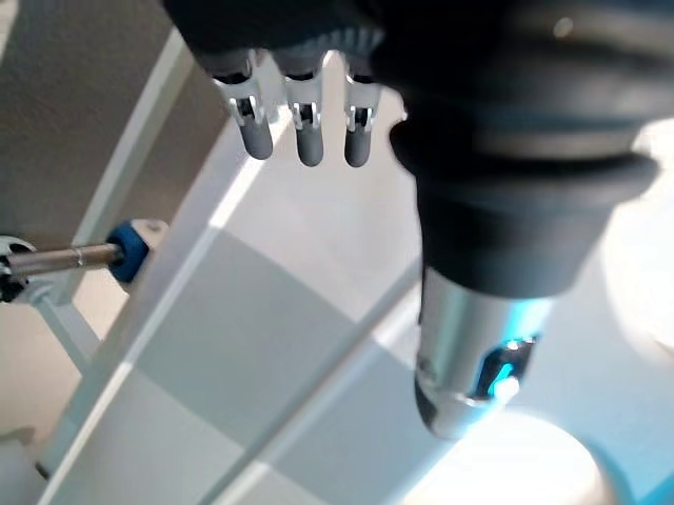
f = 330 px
**Question:** Compute the depth of the surface at (360, 298) in camera coordinates. Tell me briefly.
**Answer:** 7.6 inches from the camera.

**Question:** Compute the depth of the surface at (173, 286) in camera coordinates. Tell me briefly.
**Answer:** 9.8 inches from the camera.

**Question:** Compute the depth of the surface at (95, 259) in camera coordinates. Tell me briefly.
**Answer:** 12.6 inches from the camera.

**Question:** Compute the depth of the surface at (139, 323) in camera coordinates. Tell me briefly.
**Answer:** 10.7 inches from the camera.

**Question:** Compute the depth of the surface at (454, 348) in camera coordinates. Tell me briefly.
**Answer:** 3.1 inches from the camera.

**Question:** Compute the depth of the surface at (399, 405) in camera coordinates. Tell me briefly.
**Answer:** 7.2 inches from the camera.

